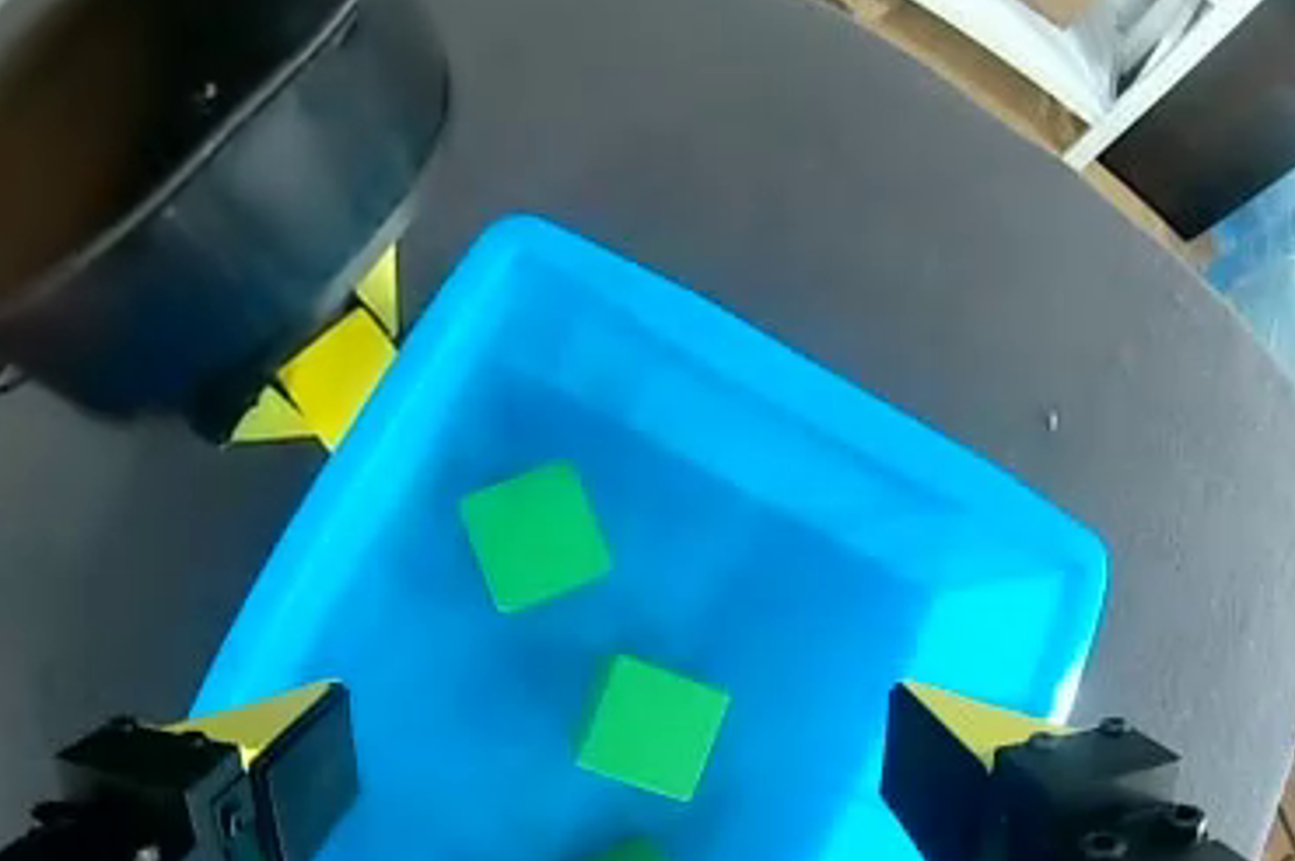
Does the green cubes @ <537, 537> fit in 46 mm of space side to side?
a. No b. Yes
b

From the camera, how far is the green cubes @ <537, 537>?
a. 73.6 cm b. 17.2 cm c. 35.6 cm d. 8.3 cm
b

